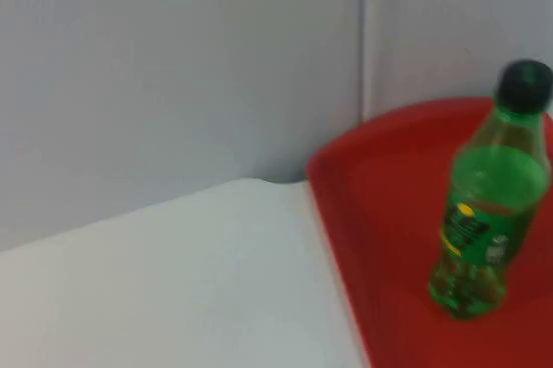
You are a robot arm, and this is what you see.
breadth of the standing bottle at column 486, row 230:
2.3 inches
